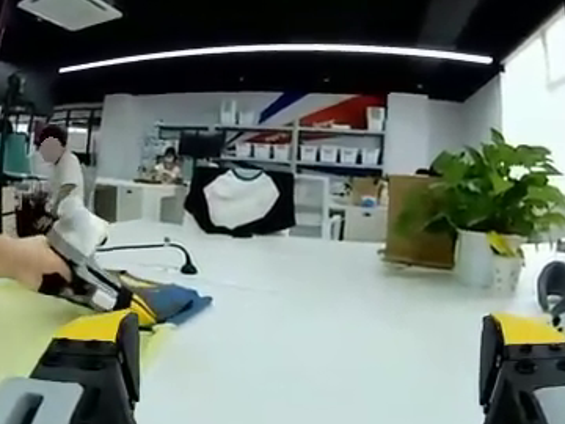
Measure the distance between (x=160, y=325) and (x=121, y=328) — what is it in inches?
14.23

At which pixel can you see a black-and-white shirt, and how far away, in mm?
(239, 198), 1376 mm

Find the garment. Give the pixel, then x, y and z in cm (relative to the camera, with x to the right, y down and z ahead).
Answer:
(165, 299), at (-19.9, 15.2, 52.8)

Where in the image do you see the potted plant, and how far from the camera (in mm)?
(495,204), 594 mm

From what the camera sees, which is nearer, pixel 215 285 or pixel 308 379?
pixel 308 379

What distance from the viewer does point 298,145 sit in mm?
5328

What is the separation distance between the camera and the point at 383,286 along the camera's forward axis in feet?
2.292

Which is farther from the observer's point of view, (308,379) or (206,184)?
(206,184)

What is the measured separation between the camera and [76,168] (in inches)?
88.27

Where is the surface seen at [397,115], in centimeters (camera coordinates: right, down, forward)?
(189.1, -156.5, 503.4)

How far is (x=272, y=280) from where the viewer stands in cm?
72.3

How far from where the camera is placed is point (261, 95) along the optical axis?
5.474 m

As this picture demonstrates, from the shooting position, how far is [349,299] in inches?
24.52

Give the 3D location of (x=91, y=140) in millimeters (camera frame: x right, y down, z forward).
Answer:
(-3870, -1296, 5763)

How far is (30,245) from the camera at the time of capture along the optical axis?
0.346 m

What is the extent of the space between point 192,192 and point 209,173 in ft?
0.382

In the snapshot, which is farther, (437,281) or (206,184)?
(206,184)

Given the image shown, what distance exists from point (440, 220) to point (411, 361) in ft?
1.458

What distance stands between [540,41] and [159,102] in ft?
20.088

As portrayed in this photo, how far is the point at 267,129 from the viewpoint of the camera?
17.826 ft
